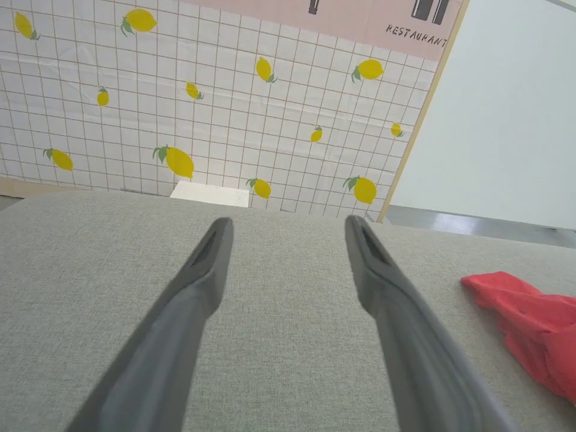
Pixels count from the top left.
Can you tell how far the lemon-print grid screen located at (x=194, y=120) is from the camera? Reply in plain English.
Approximately 81.3 cm.

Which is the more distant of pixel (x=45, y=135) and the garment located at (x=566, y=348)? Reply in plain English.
The more distant is pixel (x=45, y=135).

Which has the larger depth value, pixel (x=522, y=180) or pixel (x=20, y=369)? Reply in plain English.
Pixel (x=522, y=180), I'd say.

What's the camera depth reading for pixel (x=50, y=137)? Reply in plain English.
The camera is 79.4 cm from pixel (x=50, y=137).

